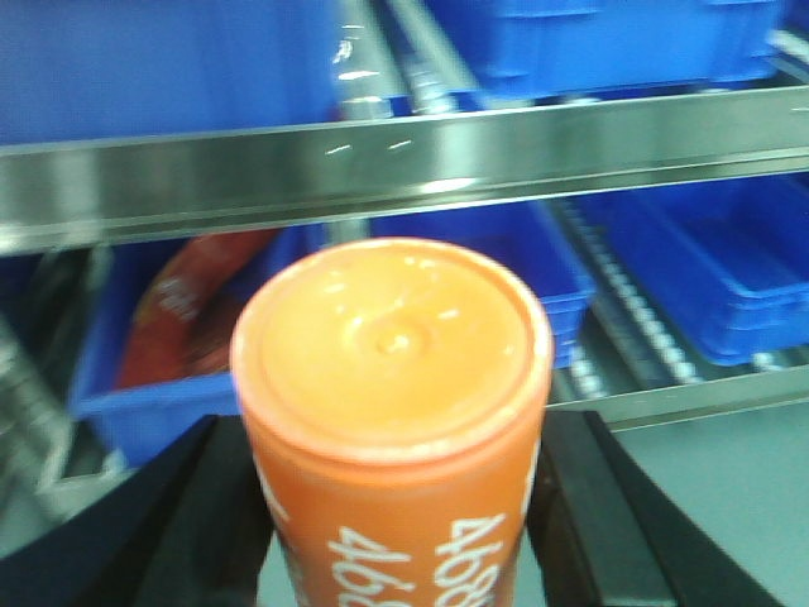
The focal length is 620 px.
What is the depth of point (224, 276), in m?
1.244
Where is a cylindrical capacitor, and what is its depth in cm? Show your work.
Position in the image: (392, 354)
Opposite edges: (244, 422), (542, 422)
Span in the image = 542 - 244 = 298 px
Actual span ~ 4.2 cm
Distance = focal length * actual span / span in the image = 620 * 4.2 / 298 = 8.7 cm
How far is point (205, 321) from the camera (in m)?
1.217
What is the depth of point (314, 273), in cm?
10.8
